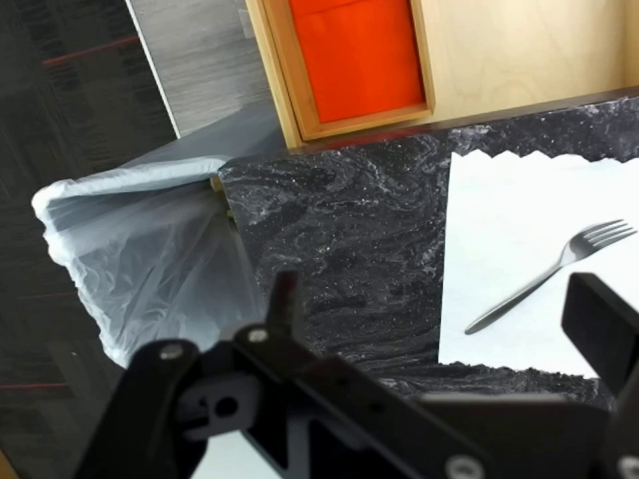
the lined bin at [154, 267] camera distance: 101.3 centimetres.
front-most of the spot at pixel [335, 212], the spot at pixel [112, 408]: The spot at pixel [112, 408].
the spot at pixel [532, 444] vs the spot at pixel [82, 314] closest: The spot at pixel [532, 444].
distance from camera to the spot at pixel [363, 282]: 53.3 centimetres.
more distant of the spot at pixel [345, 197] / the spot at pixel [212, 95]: The spot at pixel [212, 95].
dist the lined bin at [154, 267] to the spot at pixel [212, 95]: 69.5 centimetres.
